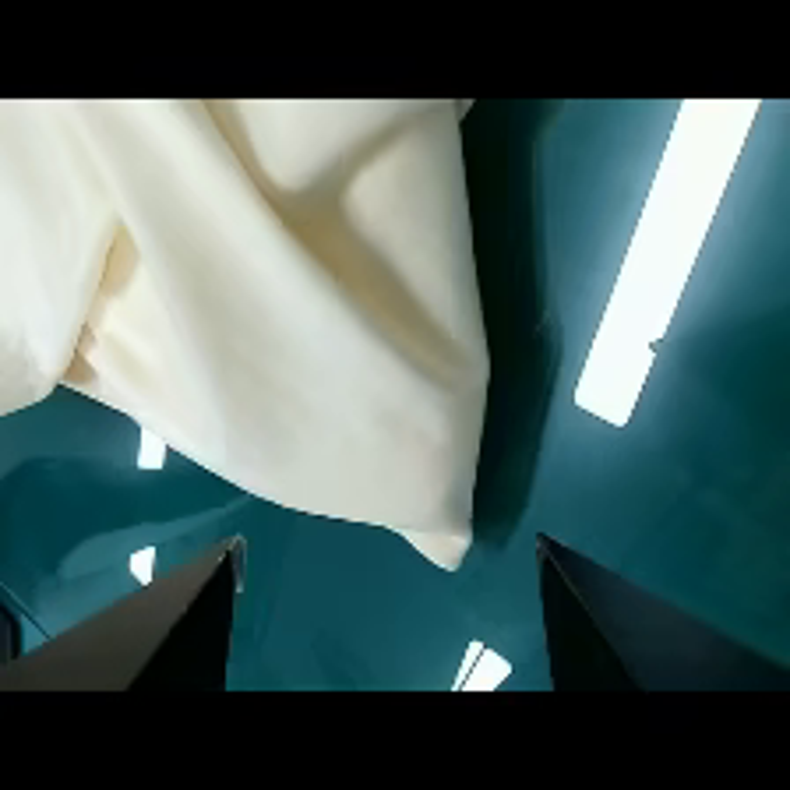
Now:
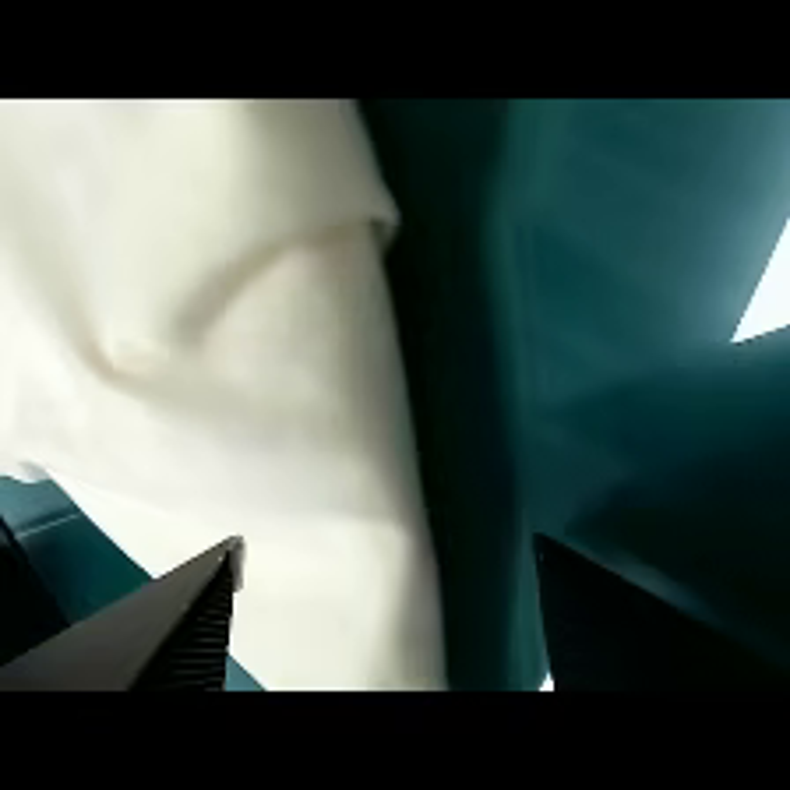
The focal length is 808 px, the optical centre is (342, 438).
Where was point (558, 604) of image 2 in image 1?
on the gripper
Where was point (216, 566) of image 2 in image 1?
on the gripper
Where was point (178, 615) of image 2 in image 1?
on the gripper
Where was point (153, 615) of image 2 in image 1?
on the gripper
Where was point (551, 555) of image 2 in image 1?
on the gripper
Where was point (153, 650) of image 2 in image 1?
on the gripper
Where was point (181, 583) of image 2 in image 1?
on the gripper
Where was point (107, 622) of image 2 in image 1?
on the gripper
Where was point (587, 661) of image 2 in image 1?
on the gripper
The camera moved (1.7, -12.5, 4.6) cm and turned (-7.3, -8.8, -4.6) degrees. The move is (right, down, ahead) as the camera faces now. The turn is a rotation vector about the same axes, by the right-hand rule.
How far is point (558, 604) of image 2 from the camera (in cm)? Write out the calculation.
Same point in image 1: it moves with the camera, so can't triangulate
Estimated depth ≈ 14.7 cm
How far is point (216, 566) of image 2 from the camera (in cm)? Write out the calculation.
Same point in image 1: it moves with the camera, so can't triangulate
Estimated depth ≈ 15.0 cm
